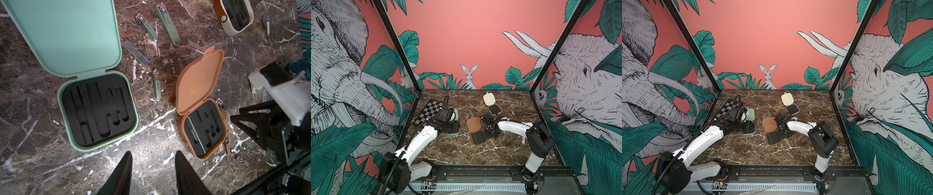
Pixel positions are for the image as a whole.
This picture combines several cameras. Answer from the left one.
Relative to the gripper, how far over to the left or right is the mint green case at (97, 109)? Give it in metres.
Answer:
left 0.092
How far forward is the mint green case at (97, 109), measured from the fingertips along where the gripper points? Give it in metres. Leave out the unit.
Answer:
0.091
